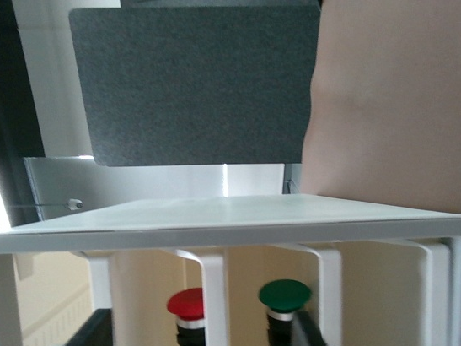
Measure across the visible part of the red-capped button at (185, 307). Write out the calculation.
Real size ~ 2.3 cm
Opposite edges: (185, 289), (185, 321)
Apparent size = 321 - 289 = 32 px
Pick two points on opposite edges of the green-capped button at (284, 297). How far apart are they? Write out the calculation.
Real size ~ 2.7 cm
Opposite edges: (284, 279), (284, 313)
Apparent size = 313 - 279 = 34 px
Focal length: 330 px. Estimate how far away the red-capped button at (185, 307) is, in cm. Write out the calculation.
Distance from the camera = focal length * real size / apparent size = 330 * 2.3 / 32 = 23.7 cm
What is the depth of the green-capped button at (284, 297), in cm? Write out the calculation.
Distance from the camera = focal length * real size / apparent size = 330 * 2.7 / 34 = 26.2 cm
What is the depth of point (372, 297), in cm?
22.8
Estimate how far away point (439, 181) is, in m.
0.227
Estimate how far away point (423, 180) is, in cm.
24.5
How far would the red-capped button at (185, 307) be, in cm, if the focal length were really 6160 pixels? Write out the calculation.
Distance from the camera = focal length * real size / apparent size = 6160 * 2.3 / 32 = 442.7 cm
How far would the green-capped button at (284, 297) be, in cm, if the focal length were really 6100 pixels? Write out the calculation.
Distance from the camera = focal length * real size / apparent size = 6100 * 2.7 / 34 = 484.4 cm
